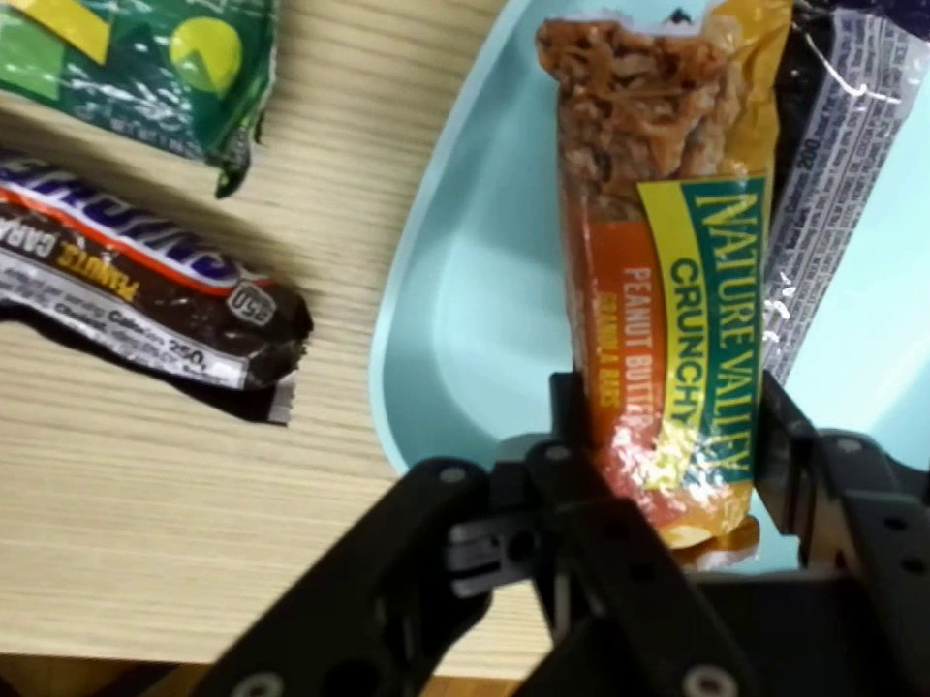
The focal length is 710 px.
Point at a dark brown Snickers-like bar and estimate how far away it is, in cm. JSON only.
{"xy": [38, 253], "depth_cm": 16.0}
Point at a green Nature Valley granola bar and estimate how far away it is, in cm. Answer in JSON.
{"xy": [150, 66], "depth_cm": 14.0}
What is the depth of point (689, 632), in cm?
7.6
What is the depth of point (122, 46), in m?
0.14
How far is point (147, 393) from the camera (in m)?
0.20
